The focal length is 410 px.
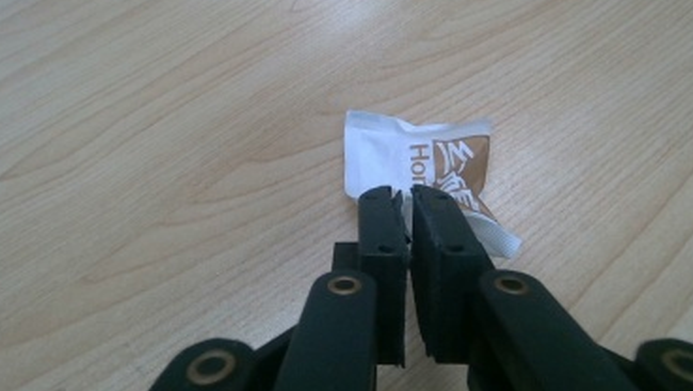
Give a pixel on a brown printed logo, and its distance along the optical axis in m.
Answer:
(422,160), 0.119 m

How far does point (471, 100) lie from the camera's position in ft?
0.478

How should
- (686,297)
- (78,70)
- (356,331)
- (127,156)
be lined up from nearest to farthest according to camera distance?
(356,331)
(686,297)
(127,156)
(78,70)

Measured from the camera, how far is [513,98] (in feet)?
0.476

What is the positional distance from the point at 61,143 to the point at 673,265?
0.206 metres

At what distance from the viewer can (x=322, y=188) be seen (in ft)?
0.442

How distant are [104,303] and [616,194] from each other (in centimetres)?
16.1

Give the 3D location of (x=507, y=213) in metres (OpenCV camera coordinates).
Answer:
(0.050, 0.006, 0.126)

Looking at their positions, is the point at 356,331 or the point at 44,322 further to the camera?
the point at 44,322

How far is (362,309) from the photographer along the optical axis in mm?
64

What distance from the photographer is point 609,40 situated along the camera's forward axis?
15.4cm

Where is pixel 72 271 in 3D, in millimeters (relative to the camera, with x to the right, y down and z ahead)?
(-85, 24, 128)

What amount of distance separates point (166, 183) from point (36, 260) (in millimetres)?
46

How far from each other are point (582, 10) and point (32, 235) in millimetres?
219

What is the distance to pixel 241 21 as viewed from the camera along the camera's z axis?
0.565 feet

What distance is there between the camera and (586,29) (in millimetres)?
157

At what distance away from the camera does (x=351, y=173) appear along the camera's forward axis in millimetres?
126

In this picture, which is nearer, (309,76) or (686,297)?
(686,297)

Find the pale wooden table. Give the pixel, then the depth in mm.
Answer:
[149, 113], 154 mm
